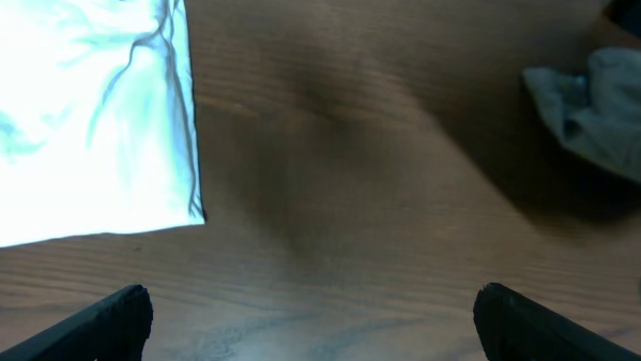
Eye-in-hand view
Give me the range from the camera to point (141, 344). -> 9.1 cm from the camera.
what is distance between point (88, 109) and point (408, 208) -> Estimated: 29.2 cm.
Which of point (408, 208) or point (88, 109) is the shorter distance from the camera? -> Point (88, 109), I think.
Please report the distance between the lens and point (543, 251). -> Close to 34.1 cm.
